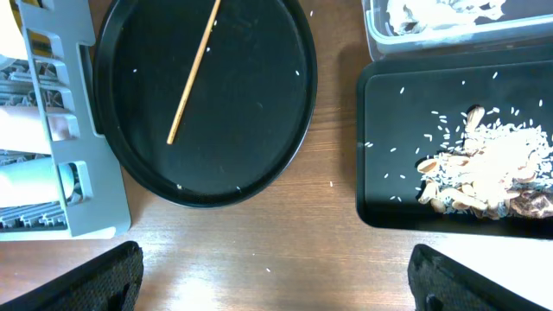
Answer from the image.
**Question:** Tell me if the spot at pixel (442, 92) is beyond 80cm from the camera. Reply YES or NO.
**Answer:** NO

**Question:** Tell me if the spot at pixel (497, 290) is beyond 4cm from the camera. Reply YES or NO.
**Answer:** YES

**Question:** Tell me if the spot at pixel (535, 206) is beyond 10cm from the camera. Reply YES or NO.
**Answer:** YES

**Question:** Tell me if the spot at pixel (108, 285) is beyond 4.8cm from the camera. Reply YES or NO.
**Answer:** YES

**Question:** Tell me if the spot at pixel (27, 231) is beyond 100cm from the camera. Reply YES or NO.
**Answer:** NO

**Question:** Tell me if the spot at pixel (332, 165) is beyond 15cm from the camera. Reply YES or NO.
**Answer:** YES

